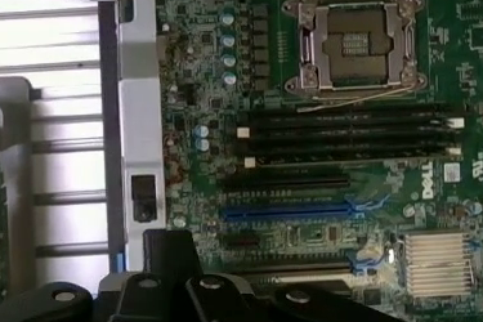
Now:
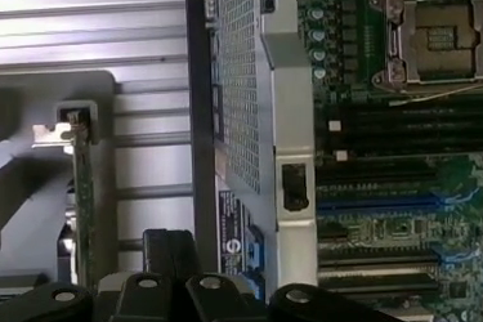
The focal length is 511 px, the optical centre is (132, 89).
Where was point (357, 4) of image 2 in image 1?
[268, 10]
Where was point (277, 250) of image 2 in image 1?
[128, 262]
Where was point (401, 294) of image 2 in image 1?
hidden
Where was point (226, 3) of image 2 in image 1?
hidden
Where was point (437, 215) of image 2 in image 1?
[352, 222]
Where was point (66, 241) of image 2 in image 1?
out of view
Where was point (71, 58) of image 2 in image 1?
out of view
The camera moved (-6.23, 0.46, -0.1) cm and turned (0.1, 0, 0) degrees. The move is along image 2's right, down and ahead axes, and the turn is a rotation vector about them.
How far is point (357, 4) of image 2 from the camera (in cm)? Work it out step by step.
In image 1: (268, 10)
Lens distortion: small
With the camera's turn undone = (268, 10) rotated by (-0.1, 0, 0) degrees = (268, 11)
Disparity in x = 268 − 357 = -89 px
Pixels from centre = 268 − 132 = 136 px
Depth = (focal length × move right − pixels from centre × move ahead) / disparity = (511 × (-6.23) − 136 × (-0.1)) / (-89) = (-3183.53 − (-13.6)) / (-89) = -3169.93 / (-89) = 35.6 cm
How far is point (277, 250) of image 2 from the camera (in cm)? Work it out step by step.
In image 1: (128, 262)
Lens distortion: small
With the camera's turn undone = (128, 262) rotated by (-0.1, 0, 0) degrees = (128, 263)
Disparity in x = 128 − 277 = -149 px
Pixels from centre = 128 − 132 = -4 px
Depth = (focal length × move right − pixels from centre × move ahead) / disparity = (511 × (-6.23) − (-4) × (-0.1)) / (-149) = (-3183.53 − 0.4) / (-149) = -3183.93 / (-149) = 21.4 cm
